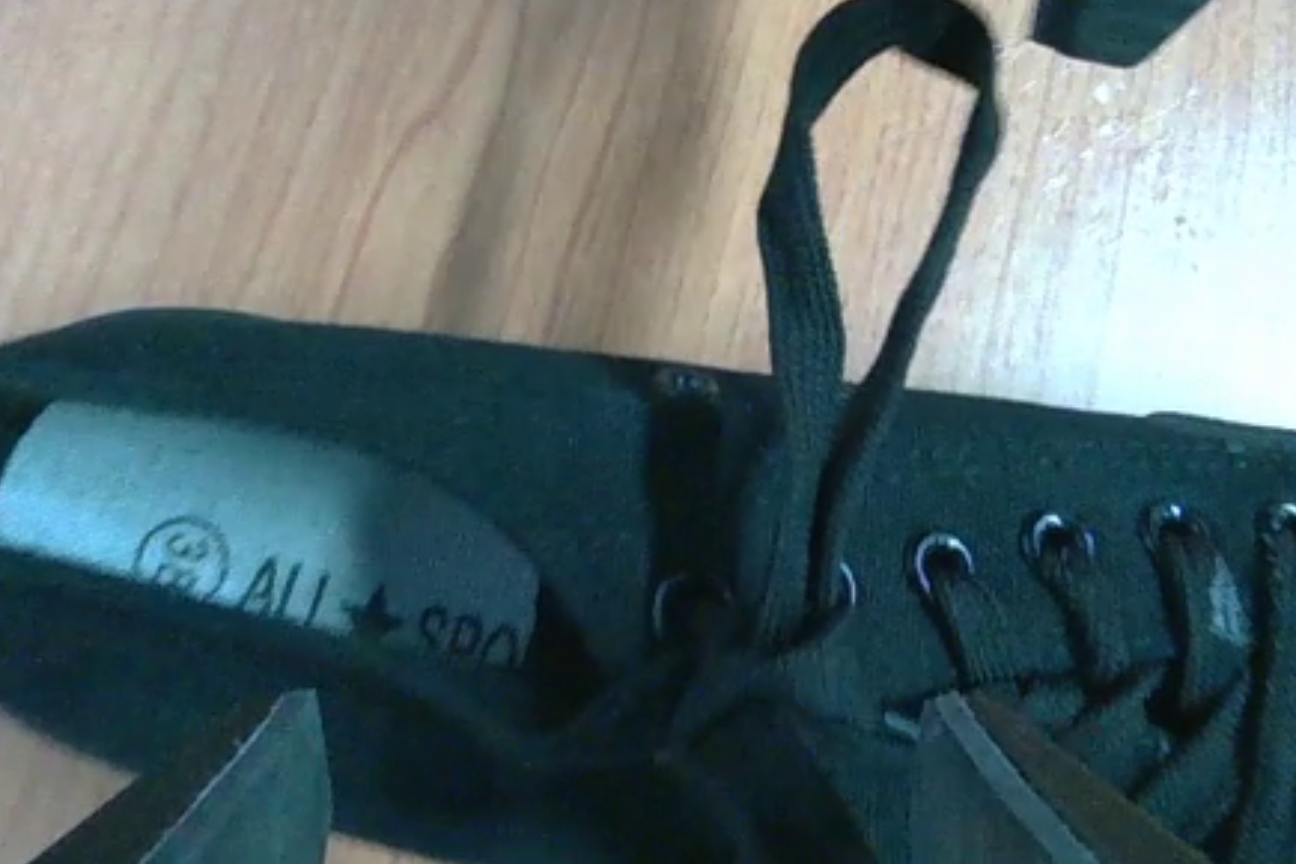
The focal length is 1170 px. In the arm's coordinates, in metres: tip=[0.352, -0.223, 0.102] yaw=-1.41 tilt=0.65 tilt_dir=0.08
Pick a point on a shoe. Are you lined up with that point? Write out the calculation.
Shoe: pixel (621, 618)
Where the gripper would land if lowered straight down: (606, 725)
Error right in the image ≈ 0.002 m
Error up in the image ≈ 0.011 m
Image right, in the arm's axes = (cos(yaw), sin(yaw)) = (cos(-1.41), sin(-1.41)) = (0.160, -0.987)
Image up, in the arm's axes = (-sin(yaw), cos(yaw)) = (0.987, 0.160)
Move = error right × image right + error up × image up = 0.002 × (0.160, -0.987) + 0.011 × (0.987, 0.160) = (0.011, 0.000) m
Target = tip + move = (0.352, -0.223) + (0.011, 0.000) = (0.363, -0.223) m
Length of the move = √(0.011² + 0.000²) = 0.011 m
Lined up (within 0.02 m)? 0.011 < 0.02, so yes
